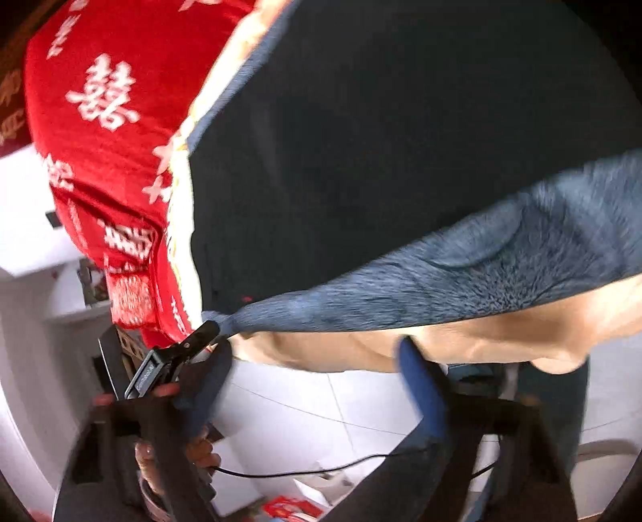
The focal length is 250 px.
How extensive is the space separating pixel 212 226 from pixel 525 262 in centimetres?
29.9

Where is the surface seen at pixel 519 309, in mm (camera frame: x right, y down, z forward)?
(91, 16, 82)

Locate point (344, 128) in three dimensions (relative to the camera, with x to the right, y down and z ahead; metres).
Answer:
(0.015, -0.084, 0.124)

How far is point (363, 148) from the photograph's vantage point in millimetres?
118

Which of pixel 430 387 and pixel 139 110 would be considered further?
pixel 139 110

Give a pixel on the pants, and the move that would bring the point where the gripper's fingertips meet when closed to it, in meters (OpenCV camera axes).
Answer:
[381, 140], offset (0.032, -0.104, -0.021)

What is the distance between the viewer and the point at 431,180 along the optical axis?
0.314 feet

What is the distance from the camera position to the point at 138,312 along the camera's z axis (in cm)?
128.6

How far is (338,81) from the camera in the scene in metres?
0.120

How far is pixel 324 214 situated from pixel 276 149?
0.076 m

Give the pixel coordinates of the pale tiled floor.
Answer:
(321, 421)

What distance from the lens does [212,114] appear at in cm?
28.4

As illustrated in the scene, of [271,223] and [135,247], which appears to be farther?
[135,247]

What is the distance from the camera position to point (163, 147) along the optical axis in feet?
1.527

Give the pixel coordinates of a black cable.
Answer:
(301, 472)

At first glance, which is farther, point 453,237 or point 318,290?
point 318,290

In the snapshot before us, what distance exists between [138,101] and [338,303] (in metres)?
0.558

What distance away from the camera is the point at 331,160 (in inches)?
5.29

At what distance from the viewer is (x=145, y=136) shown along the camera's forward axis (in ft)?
1.342

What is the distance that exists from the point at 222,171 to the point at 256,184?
3.50 inches
